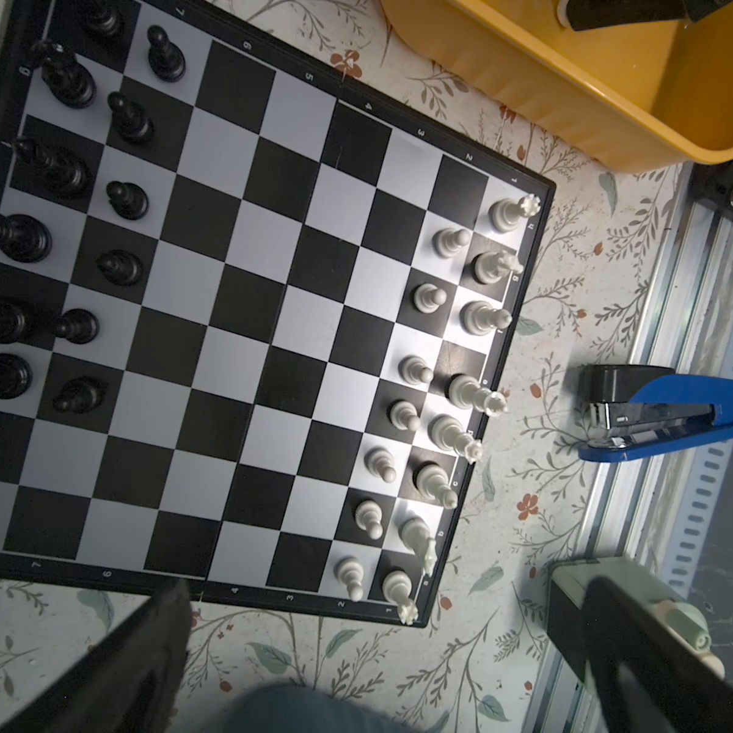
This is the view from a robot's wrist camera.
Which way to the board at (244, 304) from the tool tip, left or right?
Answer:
left
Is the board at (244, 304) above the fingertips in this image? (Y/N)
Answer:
Y
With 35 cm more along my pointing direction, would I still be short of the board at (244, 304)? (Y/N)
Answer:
N
